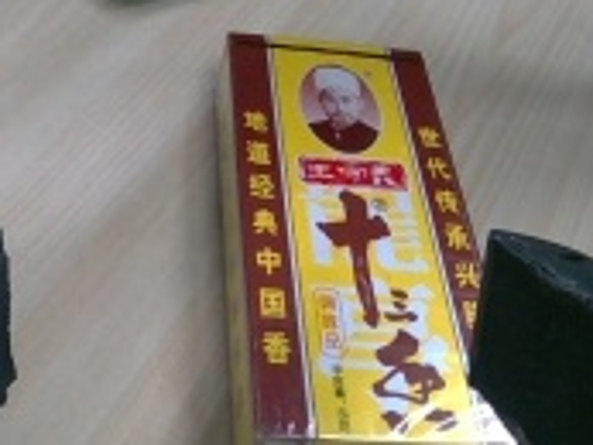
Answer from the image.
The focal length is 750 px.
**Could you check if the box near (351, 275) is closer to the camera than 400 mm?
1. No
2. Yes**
2

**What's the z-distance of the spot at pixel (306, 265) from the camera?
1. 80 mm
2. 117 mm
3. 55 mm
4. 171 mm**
4

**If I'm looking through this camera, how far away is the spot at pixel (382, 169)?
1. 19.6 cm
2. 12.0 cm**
1

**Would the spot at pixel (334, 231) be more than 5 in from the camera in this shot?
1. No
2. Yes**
2

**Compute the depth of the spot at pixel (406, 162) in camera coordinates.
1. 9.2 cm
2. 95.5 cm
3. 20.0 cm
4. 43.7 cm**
3

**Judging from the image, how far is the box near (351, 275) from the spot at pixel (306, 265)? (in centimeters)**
1.0 cm

